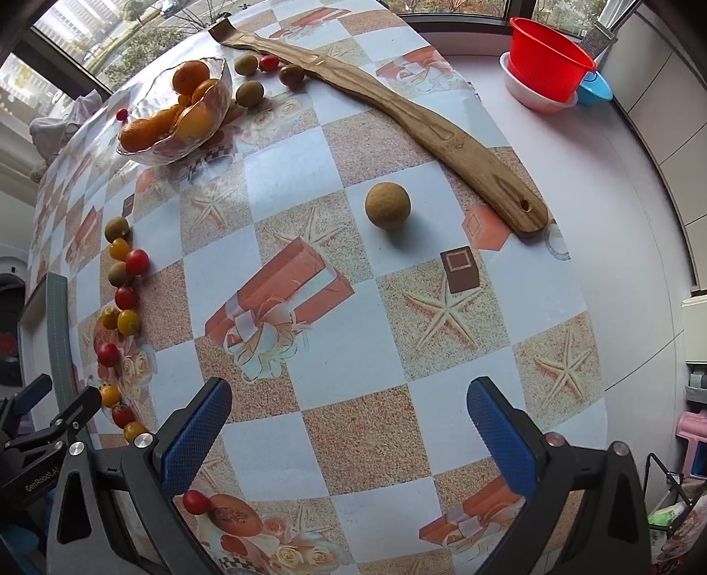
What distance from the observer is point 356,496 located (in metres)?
0.141

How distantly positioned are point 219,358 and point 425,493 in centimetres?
16.2

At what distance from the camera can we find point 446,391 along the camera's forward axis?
0.146m

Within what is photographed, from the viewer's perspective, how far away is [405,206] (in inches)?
5.88

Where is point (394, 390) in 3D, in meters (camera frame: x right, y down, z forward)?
(0.024, 0.058, 0.151)

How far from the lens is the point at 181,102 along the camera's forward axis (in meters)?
0.204

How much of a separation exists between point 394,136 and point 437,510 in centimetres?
25.5

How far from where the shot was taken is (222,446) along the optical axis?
15.9 centimetres

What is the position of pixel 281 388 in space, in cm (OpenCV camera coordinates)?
(-4.4, 6.2, 16.1)

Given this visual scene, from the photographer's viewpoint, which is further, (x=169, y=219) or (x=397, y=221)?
(x=169, y=219)

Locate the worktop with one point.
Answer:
[309, 449]

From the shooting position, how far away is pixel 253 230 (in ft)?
0.597

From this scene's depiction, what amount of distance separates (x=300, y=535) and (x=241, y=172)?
27.5cm

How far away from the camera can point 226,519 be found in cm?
14.6

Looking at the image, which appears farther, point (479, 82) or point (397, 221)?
point (479, 82)

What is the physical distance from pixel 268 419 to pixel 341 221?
135mm

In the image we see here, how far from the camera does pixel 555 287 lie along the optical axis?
0.143 metres

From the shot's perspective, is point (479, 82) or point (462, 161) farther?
point (479, 82)
